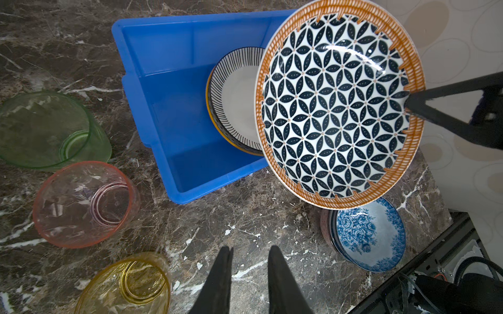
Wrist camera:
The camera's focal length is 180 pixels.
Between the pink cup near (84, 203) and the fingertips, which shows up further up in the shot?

The pink cup near (84, 203)

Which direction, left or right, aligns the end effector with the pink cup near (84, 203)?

Left

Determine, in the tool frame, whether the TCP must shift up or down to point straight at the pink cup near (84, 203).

Down

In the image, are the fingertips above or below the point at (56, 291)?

Above

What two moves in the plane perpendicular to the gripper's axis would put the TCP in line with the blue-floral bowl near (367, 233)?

Right by 22.3 cm / down by 17.8 cm

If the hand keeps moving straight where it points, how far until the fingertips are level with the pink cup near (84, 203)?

13.3 cm

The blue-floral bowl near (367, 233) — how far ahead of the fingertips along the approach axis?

16.8 cm

